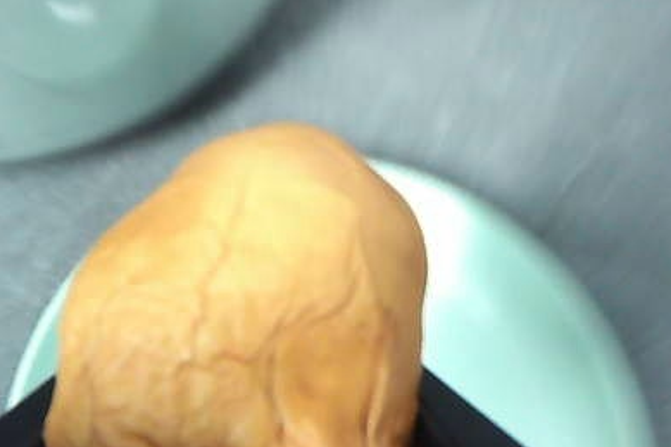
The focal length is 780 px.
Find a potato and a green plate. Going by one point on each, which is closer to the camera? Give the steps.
Potato: at (235, 409), depth ≈ 8.6 cm
Green plate: at (518, 339), depth ≈ 26.6 cm
Compare the depths: 8.6 < 26.6
Closer: potato
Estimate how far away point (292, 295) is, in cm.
9.2
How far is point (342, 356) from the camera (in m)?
0.091
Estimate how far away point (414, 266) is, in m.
0.106
